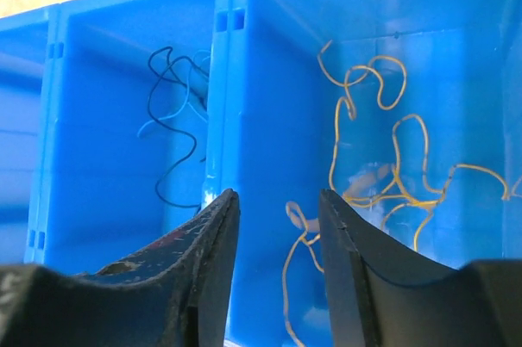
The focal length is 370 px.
What's the distance to the blue bin at <446, 2> from the camera position?
Approx. 21.6 cm
The gripper must shift which way to line up with the blue bin at <446, 2>, left or right?
Right
